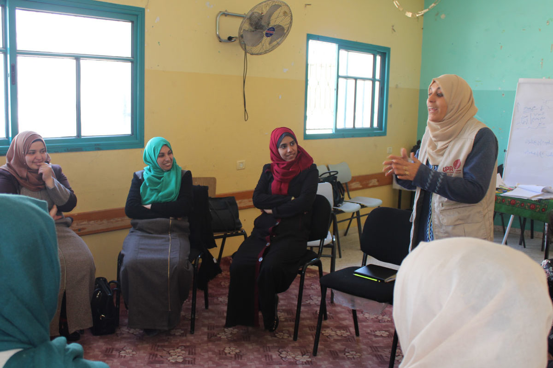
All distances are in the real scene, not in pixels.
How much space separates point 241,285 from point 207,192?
29.3 inches

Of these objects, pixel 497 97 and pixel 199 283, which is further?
pixel 497 97

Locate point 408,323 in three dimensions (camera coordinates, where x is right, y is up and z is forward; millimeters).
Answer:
(289, -306, 999)

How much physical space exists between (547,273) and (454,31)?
4223mm

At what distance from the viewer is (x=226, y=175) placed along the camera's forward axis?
424 centimetres

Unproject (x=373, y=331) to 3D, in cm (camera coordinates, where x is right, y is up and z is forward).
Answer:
(64, -98, 300)

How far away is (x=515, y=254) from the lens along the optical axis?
953mm

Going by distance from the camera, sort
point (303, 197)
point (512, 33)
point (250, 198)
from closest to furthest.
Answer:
point (303, 197) < point (250, 198) < point (512, 33)

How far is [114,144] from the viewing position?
3.52 metres

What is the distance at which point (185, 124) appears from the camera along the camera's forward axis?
12.8 ft

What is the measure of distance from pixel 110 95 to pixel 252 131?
4.51ft

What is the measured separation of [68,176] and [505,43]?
496 centimetres

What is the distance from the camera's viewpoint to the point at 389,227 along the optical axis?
271cm

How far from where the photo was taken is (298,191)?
3199 millimetres

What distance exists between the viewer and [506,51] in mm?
5367

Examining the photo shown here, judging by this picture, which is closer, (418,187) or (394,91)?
(418,187)

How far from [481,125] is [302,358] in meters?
1.62

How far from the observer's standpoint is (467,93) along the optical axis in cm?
233

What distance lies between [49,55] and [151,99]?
0.79m

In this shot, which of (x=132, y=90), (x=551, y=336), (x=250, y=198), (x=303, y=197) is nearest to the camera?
(x=551, y=336)

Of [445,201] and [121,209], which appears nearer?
[445,201]

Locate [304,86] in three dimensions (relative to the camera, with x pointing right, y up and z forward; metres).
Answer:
(0.30, 1.04, 4.81)

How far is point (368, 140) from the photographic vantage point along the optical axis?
569 cm
